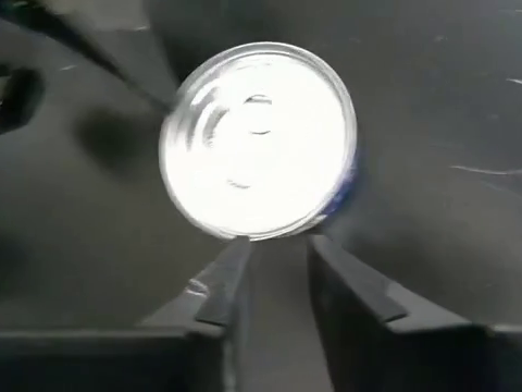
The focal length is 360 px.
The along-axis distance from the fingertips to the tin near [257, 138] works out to 5.2 cm.
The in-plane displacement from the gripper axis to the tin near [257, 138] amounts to 0.9 cm to the left and 2.5 cm up.
